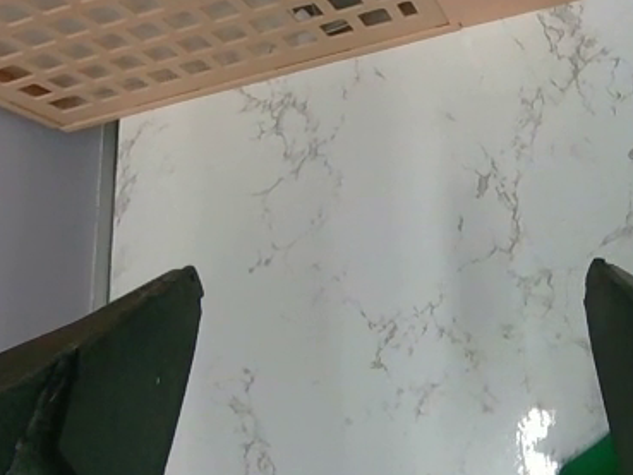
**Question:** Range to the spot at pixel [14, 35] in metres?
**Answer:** About 0.328 meters.

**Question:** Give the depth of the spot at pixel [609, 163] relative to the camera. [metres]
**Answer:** Depth: 0.291 meters.

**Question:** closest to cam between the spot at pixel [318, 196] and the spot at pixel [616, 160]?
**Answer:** That's the spot at pixel [616, 160].

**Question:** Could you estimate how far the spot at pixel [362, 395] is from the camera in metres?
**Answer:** Depth: 0.323 meters.

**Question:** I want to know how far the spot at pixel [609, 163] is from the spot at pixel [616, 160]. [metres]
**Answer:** Roughly 0.003 meters in a straight line.

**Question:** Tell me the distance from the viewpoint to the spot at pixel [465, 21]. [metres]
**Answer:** Maybe 0.326 meters.

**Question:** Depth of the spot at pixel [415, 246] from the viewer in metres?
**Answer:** Somewhere near 0.324 meters.

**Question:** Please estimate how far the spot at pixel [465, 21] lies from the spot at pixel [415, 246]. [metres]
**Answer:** Looks like 0.115 meters.

